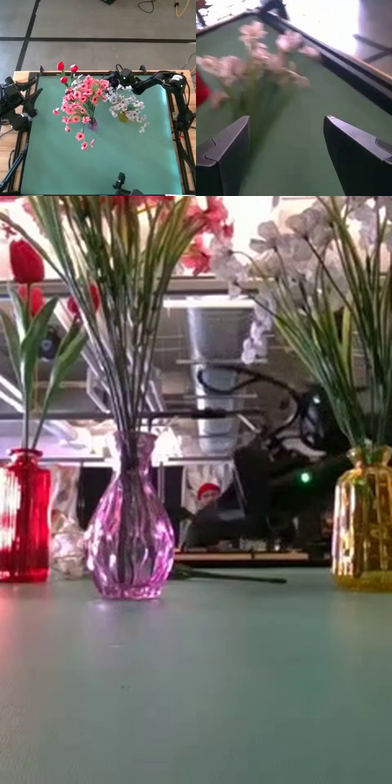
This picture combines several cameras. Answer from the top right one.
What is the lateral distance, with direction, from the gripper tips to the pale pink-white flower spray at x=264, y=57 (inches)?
0.9 inches left.
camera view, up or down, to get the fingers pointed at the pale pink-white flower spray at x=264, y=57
Up.
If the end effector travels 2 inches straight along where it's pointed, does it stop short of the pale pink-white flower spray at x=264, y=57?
Yep.
